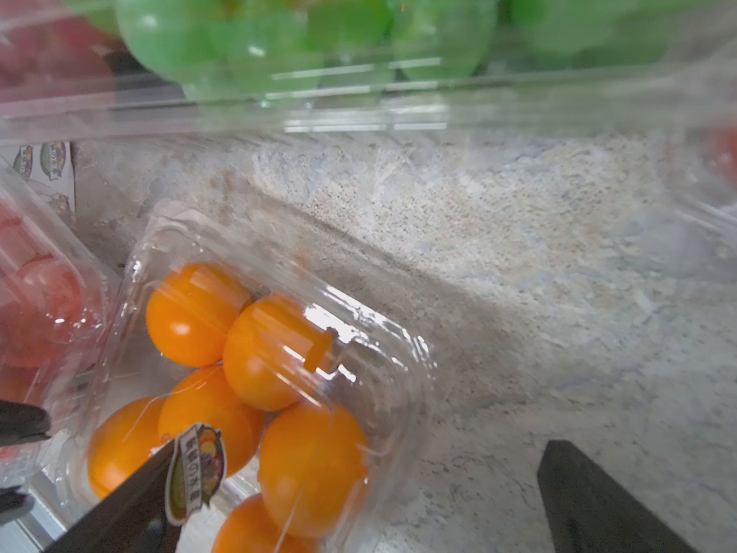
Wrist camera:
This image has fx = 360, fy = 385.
the depth at the sticker seen at [195, 477], in metres?
0.089 m

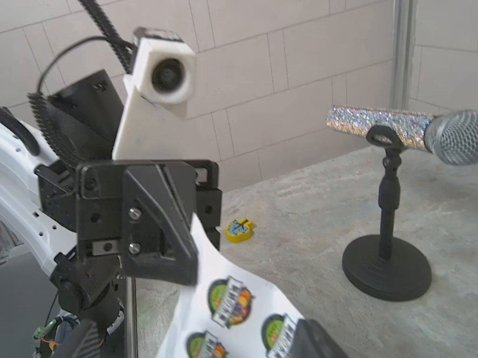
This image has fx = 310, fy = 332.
the depth at the sticker seen at [228, 293], in metres?
0.123 m

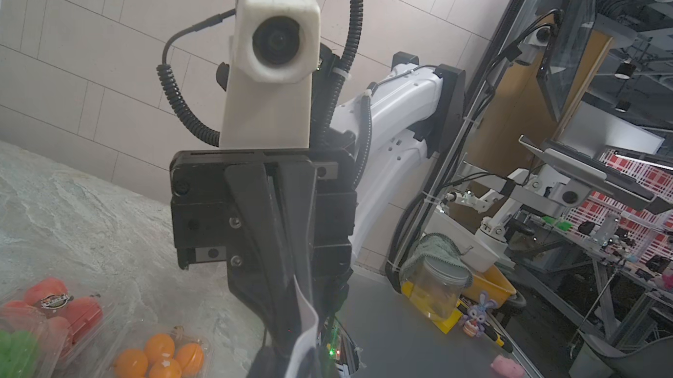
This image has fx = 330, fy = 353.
the depth at the red-fruit box seen at [78, 308], in metres?
0.343 m

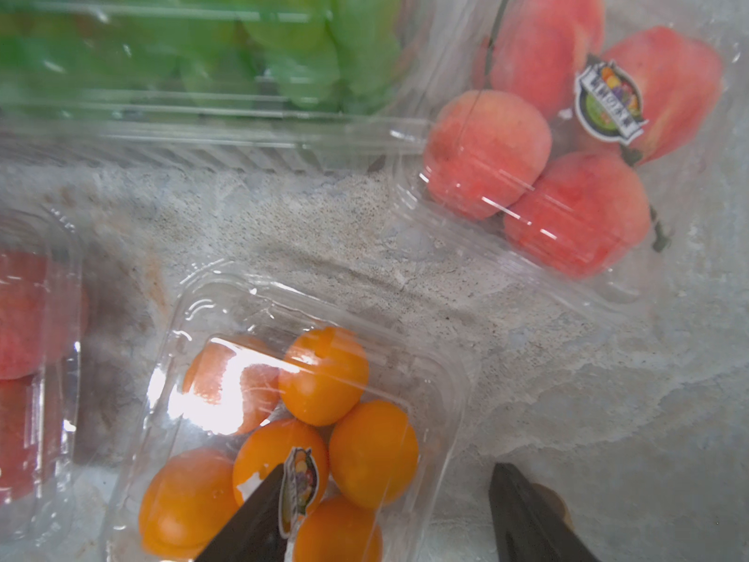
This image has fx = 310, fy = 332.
the depth at the sticker seen at [609, 98], in metres?
0.102 m

